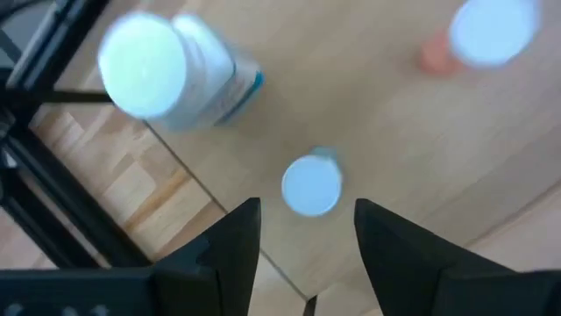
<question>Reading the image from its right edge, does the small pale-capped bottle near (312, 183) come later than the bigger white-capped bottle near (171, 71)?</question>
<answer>no</answer>
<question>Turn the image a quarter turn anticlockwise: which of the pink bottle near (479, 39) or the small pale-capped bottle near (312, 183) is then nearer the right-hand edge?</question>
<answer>the small pale-capped bottle</answer>
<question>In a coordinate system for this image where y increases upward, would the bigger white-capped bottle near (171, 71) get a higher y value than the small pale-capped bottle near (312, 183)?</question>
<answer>yes</answer>
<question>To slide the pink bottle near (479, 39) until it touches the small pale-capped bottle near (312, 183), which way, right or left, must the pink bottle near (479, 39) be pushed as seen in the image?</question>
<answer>left</answer>
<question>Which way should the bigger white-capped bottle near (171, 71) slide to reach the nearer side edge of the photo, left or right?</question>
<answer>left</answer>
